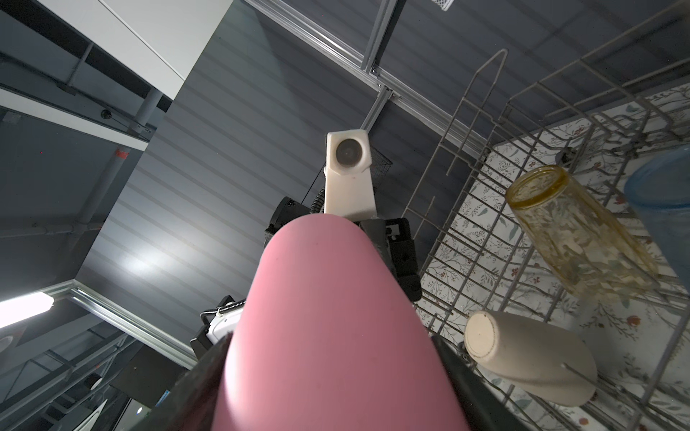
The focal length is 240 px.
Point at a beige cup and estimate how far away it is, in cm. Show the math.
Position in the image: (521, 347)
Edges: (519, 387), (544, 322)
Span in the image = √((544 - 519)² + (387 - 322)²) = 70 px
Actual span ≈ 7.0 cm
Distance from the camera = focal length × actual span / span in the image = 240 × 7.0 / 70 = 24.0 cm
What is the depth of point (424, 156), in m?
0.810
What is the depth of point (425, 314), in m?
0.629
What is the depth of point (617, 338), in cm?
27.9
